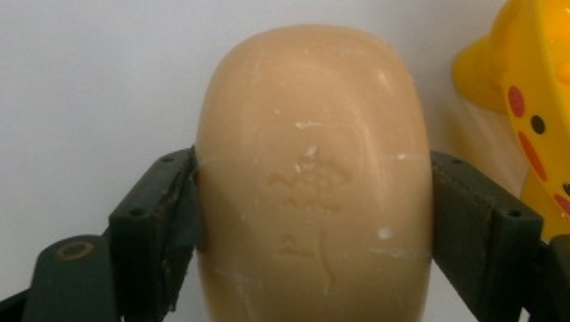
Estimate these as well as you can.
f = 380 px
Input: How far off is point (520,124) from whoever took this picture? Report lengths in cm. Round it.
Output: 12 cm.
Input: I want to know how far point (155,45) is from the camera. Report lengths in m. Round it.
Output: 0.15 m.
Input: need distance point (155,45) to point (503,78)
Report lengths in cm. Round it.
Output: 13 cm.
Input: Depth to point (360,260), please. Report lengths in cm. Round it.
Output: 7 cm.
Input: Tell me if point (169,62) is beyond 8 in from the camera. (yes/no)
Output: No.
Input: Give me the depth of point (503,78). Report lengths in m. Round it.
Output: 0.12 m.
